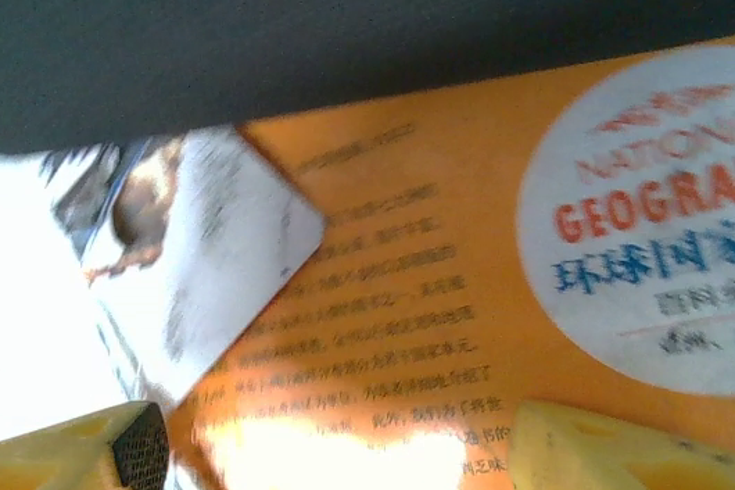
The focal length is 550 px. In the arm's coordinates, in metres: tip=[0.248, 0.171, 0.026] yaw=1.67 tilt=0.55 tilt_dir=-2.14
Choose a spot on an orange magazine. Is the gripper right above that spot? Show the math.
Orange magazine: at (447, 272)
Spot straight below the gripper: (369, 397)
Error right in the image ~ 0.014 m
Error up in the image ~ 0.025 m
Image right, in the arm's axes = (cos(yaw), sin(yaw)) = (cos(1.67), sin(1.67)) = (-0.099, 0.995)
Image up, in the arm's axes = (-sin(yaw), cos(yaw)) = (-0.995, -0.099)
Move = error right * image right + error up * image up = 0.014 * (-0.099, 0.995) + 0.025 * (-0.995, -0.099) = (-0.026, 0.011) m
Goal = tip + move = (0.248, 0.171) + (-0.026, 0.011) = (0.222, 0.182) m
Length of the move = sqrt((-0.026)**2 + 0.011**2) = 0.028 m
Lined up (within 0.02 m)? 0.028 >= 0.02, so no
